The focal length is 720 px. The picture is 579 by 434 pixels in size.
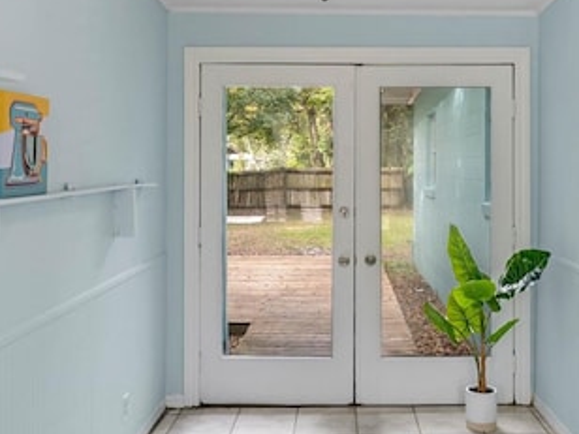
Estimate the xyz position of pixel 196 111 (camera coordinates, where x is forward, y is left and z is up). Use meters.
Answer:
(4.20, 0.54, 0.62)

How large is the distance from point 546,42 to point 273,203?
1816mm

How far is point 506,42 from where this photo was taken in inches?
161

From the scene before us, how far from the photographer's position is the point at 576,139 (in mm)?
3442

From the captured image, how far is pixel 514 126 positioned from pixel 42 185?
9.11 ft

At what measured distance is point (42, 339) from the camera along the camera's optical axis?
2393 millimetres

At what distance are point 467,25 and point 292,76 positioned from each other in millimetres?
1070

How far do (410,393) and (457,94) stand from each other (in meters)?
1.76

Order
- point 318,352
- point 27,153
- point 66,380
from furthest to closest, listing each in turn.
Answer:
point 318,352
point 66,380
point 27,153

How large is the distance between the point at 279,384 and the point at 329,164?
4.30 feet

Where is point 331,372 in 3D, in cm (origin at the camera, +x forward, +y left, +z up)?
(426, -25, -90)

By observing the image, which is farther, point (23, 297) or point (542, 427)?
point (542, 427)

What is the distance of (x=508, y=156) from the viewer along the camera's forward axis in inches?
162

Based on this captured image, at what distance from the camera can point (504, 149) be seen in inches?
162

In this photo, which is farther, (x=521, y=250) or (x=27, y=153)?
(x=521, y=250)

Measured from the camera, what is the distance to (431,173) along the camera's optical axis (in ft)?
13.5

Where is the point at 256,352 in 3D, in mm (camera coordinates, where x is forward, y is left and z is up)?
(4301, 183, -782)

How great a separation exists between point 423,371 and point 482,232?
87cm

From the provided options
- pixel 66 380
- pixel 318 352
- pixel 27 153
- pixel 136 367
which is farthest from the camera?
pixel 318 352

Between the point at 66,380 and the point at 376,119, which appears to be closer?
the point at 66,380

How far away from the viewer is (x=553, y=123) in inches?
150

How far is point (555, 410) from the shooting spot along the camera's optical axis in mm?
3815

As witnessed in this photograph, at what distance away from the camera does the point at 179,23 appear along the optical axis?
419 centimetres
